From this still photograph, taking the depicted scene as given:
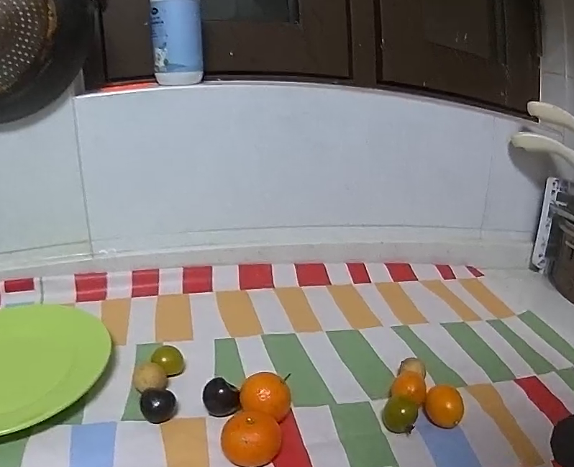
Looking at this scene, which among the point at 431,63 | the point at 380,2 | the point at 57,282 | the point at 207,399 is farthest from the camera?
the point at 431,63

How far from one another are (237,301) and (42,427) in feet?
0.888

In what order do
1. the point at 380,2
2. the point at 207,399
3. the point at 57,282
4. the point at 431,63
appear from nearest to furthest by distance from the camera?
the point at 207,399 → the point at 57,282 → the point at 380,2 → the point at 431,63

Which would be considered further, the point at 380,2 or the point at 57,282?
the point at 380,2

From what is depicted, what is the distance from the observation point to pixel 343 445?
0.973 feet

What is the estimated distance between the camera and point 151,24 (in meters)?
0.482

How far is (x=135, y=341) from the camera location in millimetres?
409

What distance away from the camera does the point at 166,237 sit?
21.45 inches

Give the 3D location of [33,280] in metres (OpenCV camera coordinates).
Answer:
(-0.314, 0.049, 0.485)

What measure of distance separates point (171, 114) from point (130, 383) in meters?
0.314

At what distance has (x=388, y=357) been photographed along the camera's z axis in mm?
419

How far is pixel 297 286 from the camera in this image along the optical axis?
1.830 ft

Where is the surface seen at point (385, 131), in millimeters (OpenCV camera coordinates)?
(138, -142, 586)

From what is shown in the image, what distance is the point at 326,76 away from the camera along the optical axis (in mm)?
611

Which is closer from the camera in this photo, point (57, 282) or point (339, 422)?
point (339, 422)

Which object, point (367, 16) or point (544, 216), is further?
point (544, 216)

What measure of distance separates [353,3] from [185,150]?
33.8cm

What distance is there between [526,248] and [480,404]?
1.478ft

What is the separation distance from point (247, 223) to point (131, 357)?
0.246 metres

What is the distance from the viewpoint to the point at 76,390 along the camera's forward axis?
30.4 centimetres

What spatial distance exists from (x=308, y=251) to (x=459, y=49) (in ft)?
1.425

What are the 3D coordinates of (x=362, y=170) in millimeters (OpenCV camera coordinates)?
(103, -88, 593)

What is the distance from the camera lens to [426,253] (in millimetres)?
641
